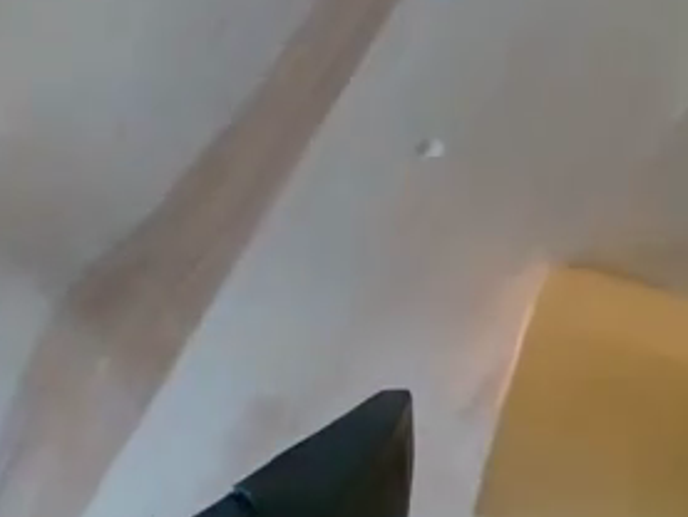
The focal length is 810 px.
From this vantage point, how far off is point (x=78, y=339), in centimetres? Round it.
15 centimetres from the camera.
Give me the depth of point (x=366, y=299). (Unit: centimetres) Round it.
Somewhere near 13 centimetres.
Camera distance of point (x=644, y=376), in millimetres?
That's 89 millimetres.
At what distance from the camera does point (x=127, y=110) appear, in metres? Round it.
Estimated at 0.14 metres.
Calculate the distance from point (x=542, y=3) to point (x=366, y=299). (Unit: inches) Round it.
Somewhere around 2 inches.
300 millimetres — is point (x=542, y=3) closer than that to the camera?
yes
